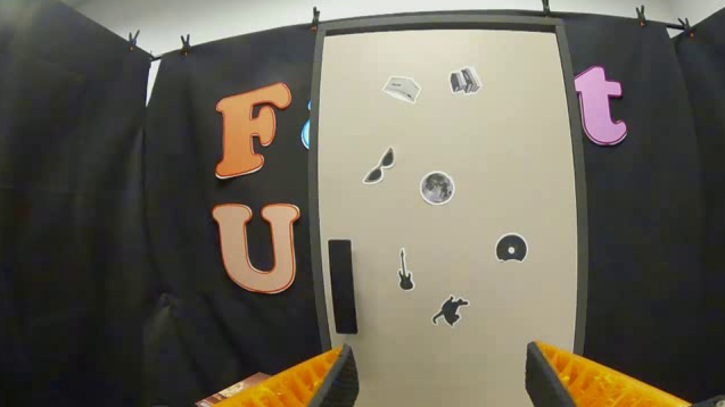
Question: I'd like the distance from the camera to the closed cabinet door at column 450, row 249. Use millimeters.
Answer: Roughly 467mm from the viewpoint.

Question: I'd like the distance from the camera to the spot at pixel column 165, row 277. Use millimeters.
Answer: Roughly 1051mm from the viewpoint.

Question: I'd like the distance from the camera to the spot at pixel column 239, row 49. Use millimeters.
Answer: Roughly 1128mm from the viewpoint.

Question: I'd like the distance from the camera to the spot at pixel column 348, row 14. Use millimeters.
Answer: Roughly 1264mm from the viewpoint.

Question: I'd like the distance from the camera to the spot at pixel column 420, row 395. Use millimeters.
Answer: Roughly 474mm from the viewpoint.

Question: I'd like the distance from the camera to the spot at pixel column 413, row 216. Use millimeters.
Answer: Roughly 477mm from the viewpoint.

